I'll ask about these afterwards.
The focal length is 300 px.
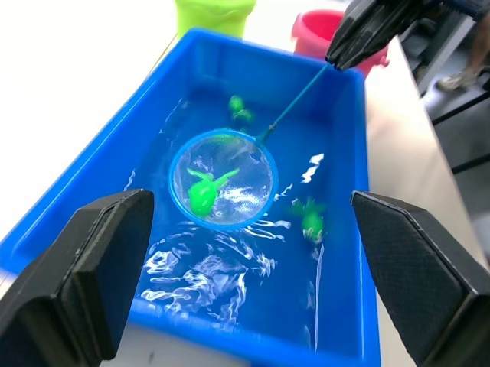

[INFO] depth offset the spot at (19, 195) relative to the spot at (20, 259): 8.3 centimetres.
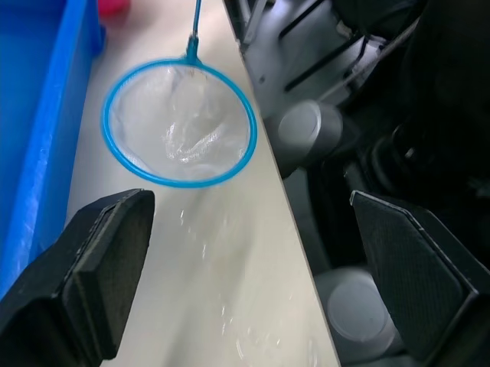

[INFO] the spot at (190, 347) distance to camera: 18.5 centimetres.
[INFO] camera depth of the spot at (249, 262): 22.1 centimetres.
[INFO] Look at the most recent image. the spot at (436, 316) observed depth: 6.3 centimetres.
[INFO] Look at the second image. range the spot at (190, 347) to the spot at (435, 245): 16.7 centimetres.
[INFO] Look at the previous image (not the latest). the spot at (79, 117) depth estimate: 31.0 centimetres.
